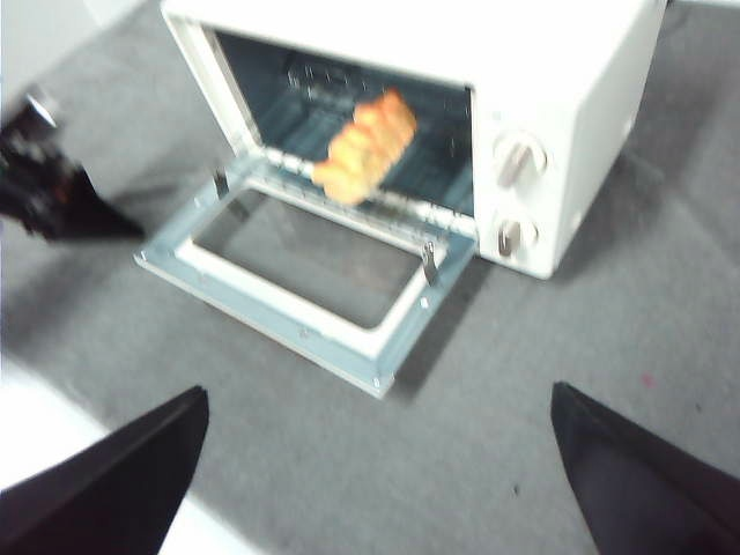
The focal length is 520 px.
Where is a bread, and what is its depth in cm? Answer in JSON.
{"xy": [364, 143], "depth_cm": 42.6}
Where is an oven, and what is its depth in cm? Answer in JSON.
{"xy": [555, 69], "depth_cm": 31.5}
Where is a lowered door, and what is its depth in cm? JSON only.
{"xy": [290, 325], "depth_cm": 44.9}
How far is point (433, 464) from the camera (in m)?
0.40
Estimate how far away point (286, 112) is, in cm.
59.4
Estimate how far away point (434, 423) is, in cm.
41.3
